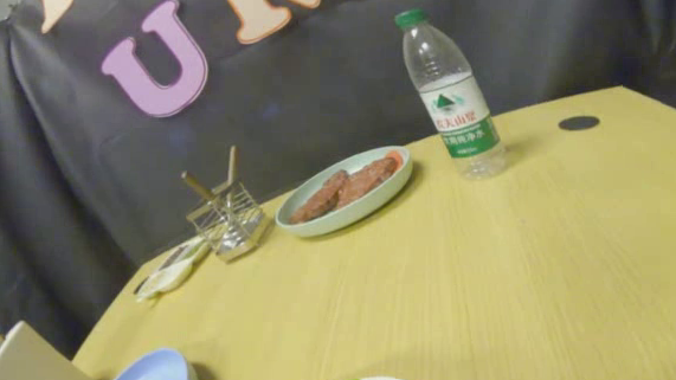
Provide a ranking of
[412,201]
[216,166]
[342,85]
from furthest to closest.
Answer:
[216,166] → [342,85] → [412,201]

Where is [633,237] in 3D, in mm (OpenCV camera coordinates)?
(215, 27, 224)

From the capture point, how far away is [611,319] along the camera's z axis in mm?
174

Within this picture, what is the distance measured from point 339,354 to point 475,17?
2.290 ft

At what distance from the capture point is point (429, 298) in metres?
0.28

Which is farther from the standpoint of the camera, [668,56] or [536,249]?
[668,56]

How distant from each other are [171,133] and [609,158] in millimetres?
925

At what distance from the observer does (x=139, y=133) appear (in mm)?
943

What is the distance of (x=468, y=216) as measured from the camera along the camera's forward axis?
37.1 cm

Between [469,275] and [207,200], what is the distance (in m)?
0.42

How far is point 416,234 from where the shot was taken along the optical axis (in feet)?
1.27

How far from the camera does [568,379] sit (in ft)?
0.51

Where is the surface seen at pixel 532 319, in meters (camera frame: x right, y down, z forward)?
(0.123, 0.090, 0.210)

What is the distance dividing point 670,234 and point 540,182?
165 millimetres

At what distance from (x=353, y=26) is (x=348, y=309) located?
64.9 cm

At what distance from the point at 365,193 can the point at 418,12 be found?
27.4cm

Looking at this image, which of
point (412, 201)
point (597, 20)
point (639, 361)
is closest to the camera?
point (639, 361)

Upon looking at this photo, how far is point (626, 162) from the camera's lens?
12.60 inches

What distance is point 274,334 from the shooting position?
1.150 feet

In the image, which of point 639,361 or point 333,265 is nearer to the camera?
point 639,361

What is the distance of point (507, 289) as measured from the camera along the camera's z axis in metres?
0.25

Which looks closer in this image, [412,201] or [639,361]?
[639,361]

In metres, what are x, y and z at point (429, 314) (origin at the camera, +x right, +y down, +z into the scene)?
(0.066, 0.104, 0.266)
